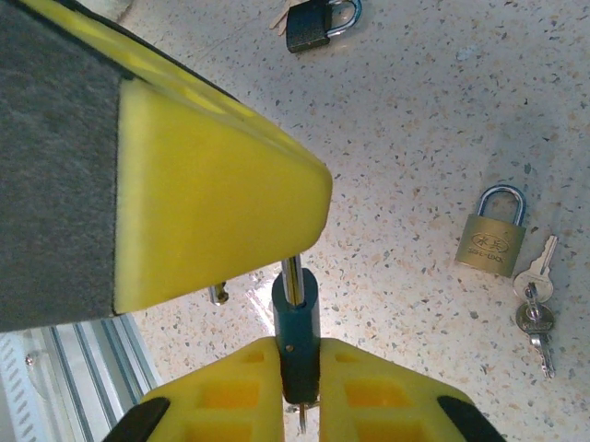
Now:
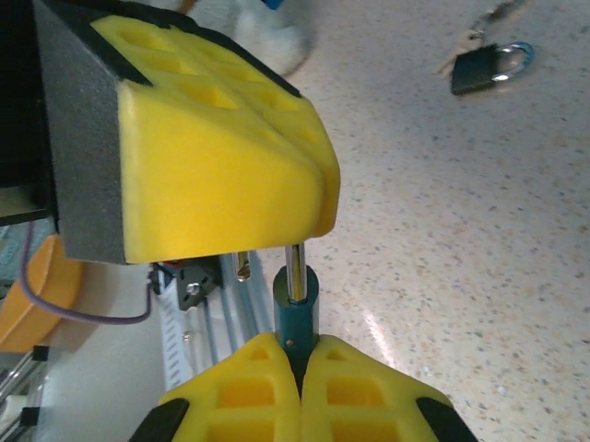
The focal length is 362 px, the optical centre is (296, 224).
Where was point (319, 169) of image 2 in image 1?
moved
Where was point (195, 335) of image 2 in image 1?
[41, 355]
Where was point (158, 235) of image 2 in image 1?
moved
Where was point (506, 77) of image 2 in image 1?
[340, 33]
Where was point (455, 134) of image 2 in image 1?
[297, 97]
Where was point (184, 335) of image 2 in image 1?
[27, 358]
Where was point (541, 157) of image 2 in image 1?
[377, 120]
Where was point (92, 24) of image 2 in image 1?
moved
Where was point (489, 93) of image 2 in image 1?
[325, 50]
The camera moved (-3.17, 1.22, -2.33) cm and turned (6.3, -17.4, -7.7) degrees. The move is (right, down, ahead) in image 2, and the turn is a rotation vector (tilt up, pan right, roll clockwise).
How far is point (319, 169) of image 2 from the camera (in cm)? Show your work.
In image 1: it moved, so can't triangulate
Estimated depth ≈ 6.6 cm
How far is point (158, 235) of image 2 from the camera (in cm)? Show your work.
In image 1: it moved, so can't triangulate
Estimated depth ≈ 6.7 cm
